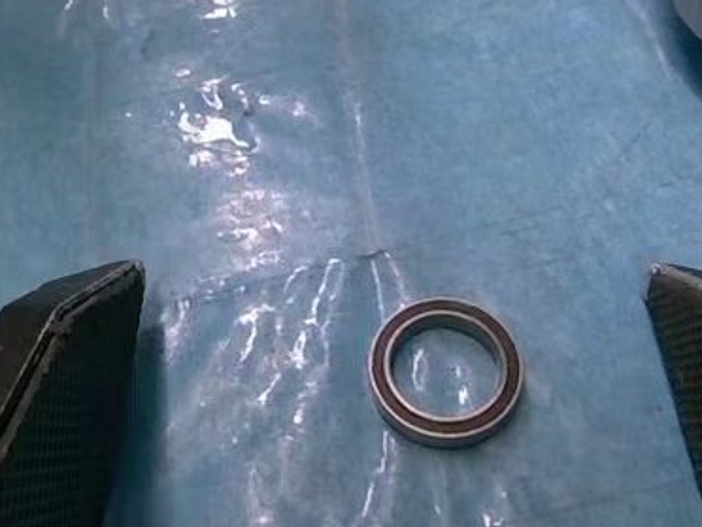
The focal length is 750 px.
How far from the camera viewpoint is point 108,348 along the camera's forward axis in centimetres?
8.4

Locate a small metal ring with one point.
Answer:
(448, 369)

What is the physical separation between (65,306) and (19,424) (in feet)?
0.053

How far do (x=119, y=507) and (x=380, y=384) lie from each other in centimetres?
3.6

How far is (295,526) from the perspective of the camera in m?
0.091

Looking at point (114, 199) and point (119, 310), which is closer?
point (119, 310)

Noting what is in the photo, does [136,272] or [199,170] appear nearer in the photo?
[136,272]

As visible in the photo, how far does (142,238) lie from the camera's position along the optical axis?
11.6cm

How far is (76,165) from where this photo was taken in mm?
125

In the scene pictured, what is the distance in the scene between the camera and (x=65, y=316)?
0.076 m

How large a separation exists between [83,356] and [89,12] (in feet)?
0.318

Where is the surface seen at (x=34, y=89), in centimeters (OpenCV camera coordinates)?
(-5.9, -3.2, 13.6)

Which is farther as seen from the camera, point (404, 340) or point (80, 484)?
point (404, 340)

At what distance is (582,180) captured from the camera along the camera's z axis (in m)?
0.119

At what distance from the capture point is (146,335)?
10.6 centimetres

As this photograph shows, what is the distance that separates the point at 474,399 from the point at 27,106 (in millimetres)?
95

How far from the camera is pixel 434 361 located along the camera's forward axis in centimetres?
10.2

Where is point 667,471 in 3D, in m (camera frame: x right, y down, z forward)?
(0.038, 0.025, 0.094)
